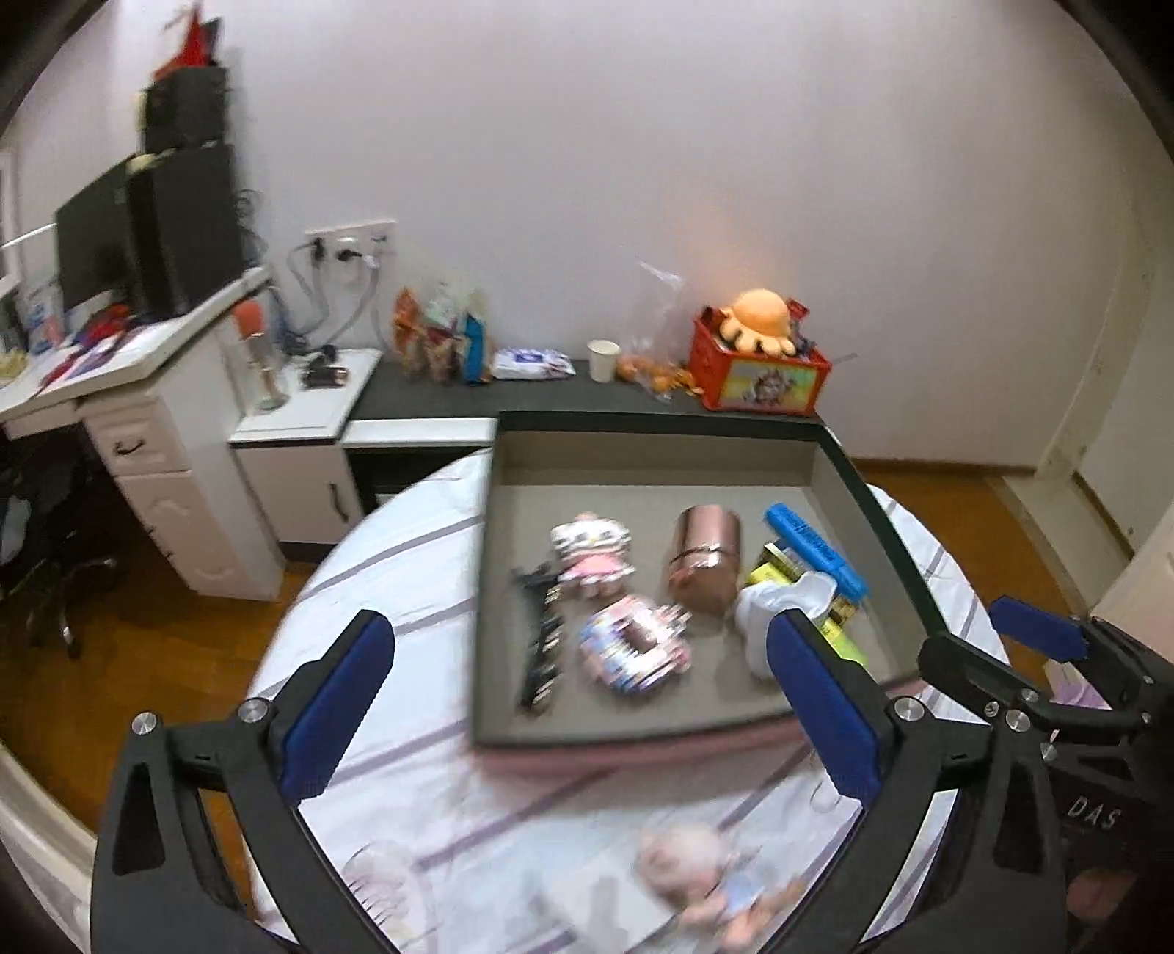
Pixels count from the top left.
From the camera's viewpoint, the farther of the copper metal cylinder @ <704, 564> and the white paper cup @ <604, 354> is the white paper cup.
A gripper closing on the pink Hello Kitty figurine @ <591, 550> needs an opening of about 43 mm.
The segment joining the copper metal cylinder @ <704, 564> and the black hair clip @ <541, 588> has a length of 98 mm.
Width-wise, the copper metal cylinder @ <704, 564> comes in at 43 mm.
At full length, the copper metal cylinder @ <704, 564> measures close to 69 mm.
